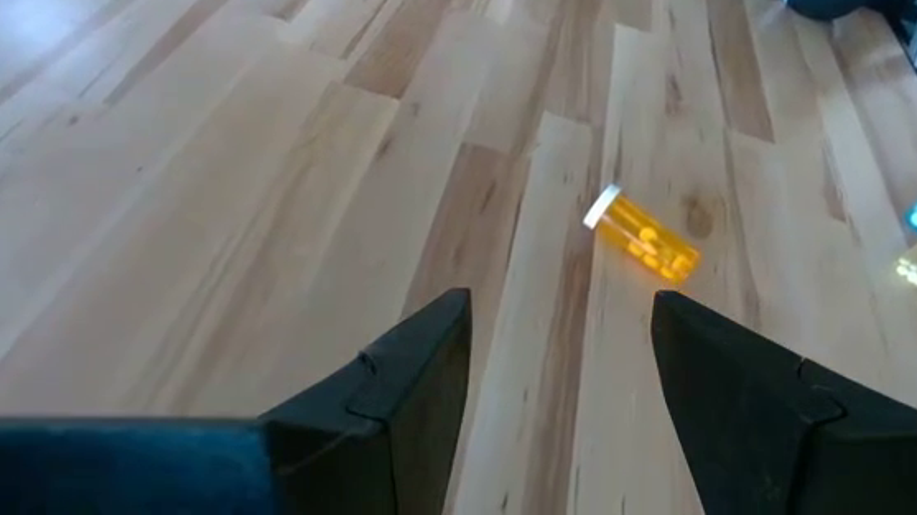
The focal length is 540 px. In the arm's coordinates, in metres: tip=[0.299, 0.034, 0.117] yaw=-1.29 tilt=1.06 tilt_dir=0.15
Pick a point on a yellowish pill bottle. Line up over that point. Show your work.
Yellowish pill bottle: at (616, 218)
Where the gripper would land: (473, 486)
Error right in the picture ≈ 0.069 m
Error up in the picture ≈ 0.139 m
Picture right, in the arm's axes = (cos(yaw), sin(yaw)) = (cos(-1.29), sin(-1.29)) = (0.277, -0.961)
Picture up, in the arm's axes = (-sin(yaw), cos(yaw)) = (0.961, 0.277)
Move = error right × picture right + error up × picture up = 0.069 × (0.277, -0.961) + 0.139 × (0.961, 0.277) = (0.153, -0.028) m
Goal = tip + move = (0.299, 0.034) + (0.153, -0.028) = (0.452, 0.006) m
Distance to move = √(0.153² + (-0.028)²) = 0.156 m
Lined up before moving (within 0.02 m)? 0.156 ≥ 0.02, so no
